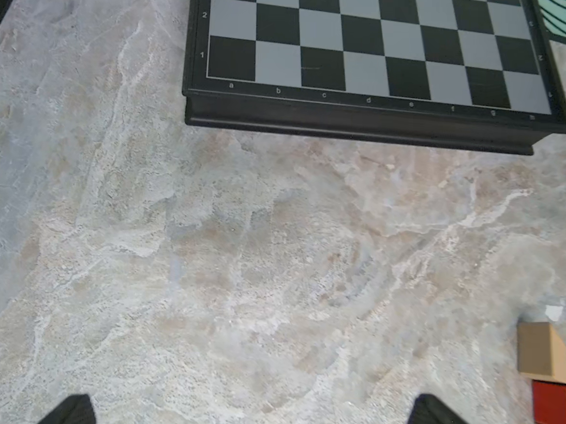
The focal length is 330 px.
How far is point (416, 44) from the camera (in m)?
0.306
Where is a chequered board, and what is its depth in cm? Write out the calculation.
Location: (349, 21)
Opposite edges: (211, 3), (532, 42)
Apparent size = √((532 − 211)² + (42 − 3)²) = 323 px
True size ≈ 31.8 cm
Distance = focal length × true size ÷ apparent size = 330 × 31.8 ÷ 323 = 32.5 cm
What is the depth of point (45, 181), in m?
0.269
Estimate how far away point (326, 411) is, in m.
0.248
